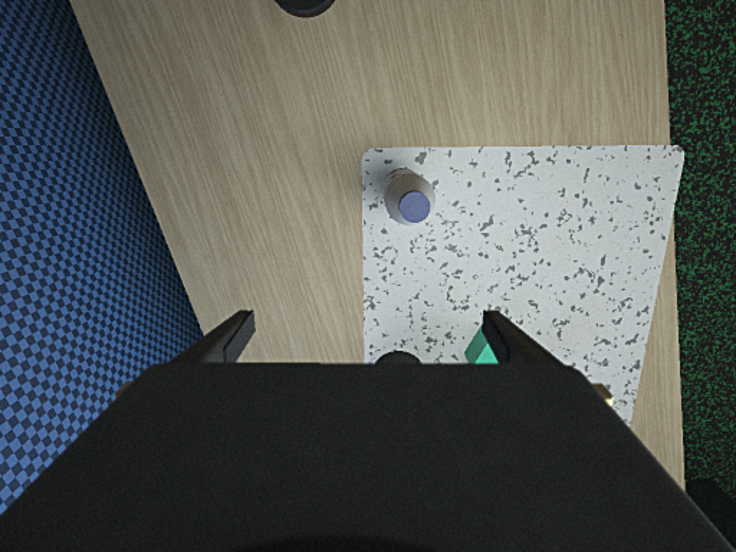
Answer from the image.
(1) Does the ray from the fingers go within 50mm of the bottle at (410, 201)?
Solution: Yes.
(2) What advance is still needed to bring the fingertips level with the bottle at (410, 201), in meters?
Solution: The bottle at (410, 201) is 0.273m ahead.
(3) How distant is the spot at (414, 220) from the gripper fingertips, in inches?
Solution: Around 10.9in to the spot at (414, 220).
